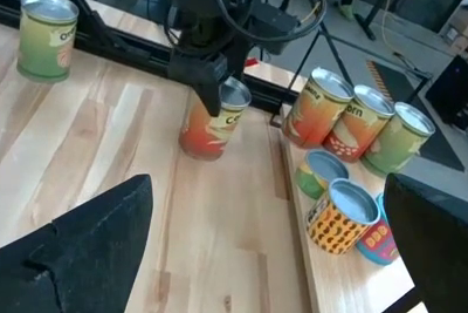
Measured in the wrist cam image, the blue-rimmed can at [376, 245]'s vertical distance from the end effector's aim line is twenty-two centimetres down.
The side offset from the fingertips to the blue-rimmed can at [376, 245] works out to fourteen centimetres to the right.
